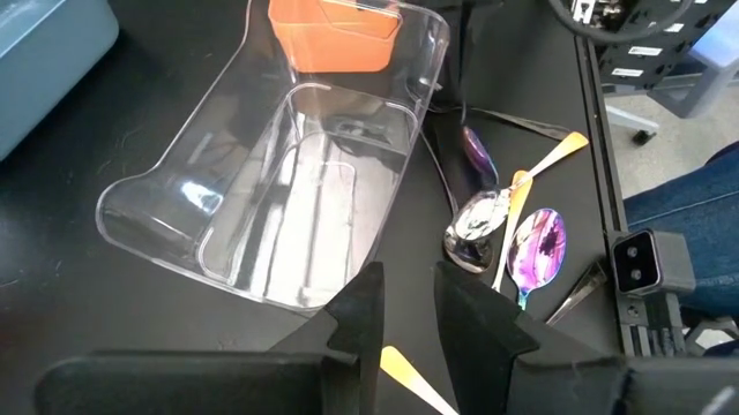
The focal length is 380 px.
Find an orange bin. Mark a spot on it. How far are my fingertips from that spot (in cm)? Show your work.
Where the fingertips would meet: at (407, 276), depth ~ 11.0 cm
Orange bin: at (337, 34), depth ~ 37.0 cm
Ahead = object depth - fingertip depth = 37.0 - 11.0 = 26.0 cm
Right of the fingertips ~ -4.5 cm
Down from the fingertips ~ -19.5 cm
Distance = sqrt(ahead**2 + right**2 + down**2) = sqrt(26.0**2 + (-4.5)**2 + (-19.5)**2) = 32.8 cm
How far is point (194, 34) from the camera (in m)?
0.45
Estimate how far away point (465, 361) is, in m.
0.08
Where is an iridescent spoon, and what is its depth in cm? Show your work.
Position in the image: (539, 240)
Edge pixels: (511, 249), (559, 267)
Size in pixels = sqrt((559 - 511)**2 + (267 - 249)**2) = 51 px
Actual size ~ 4.2 cm
Depth = focal length * actual size / size in pixels = 380 * 4.2 / 51 = 31.3 cm
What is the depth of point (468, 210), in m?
0.34
